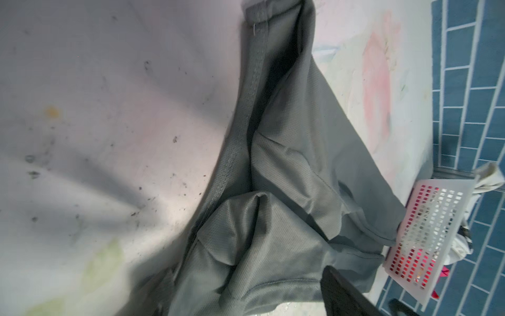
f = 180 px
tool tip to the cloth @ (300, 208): 3.8 inches
